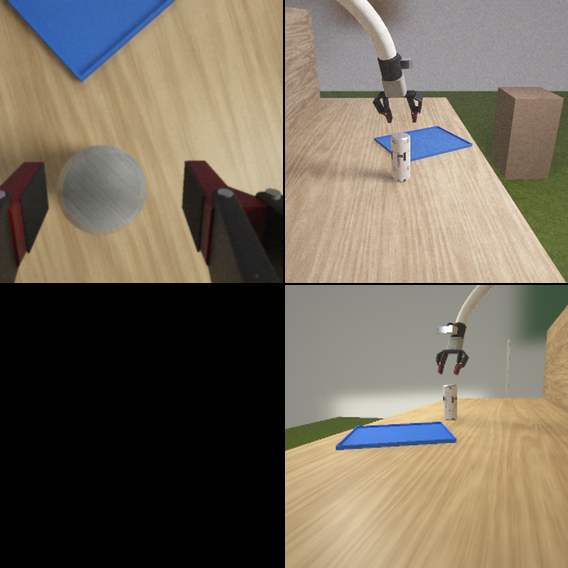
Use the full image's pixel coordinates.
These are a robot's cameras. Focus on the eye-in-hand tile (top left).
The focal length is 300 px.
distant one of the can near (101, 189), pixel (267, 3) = Pixel (267, 3)
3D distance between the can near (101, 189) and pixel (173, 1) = 23.6 cm
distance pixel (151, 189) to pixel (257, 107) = 14.5 cm
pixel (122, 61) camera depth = 31.3 cm
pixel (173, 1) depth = 31.9 cm
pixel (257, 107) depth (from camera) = 33.3 cm
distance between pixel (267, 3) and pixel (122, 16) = 16.1 cm
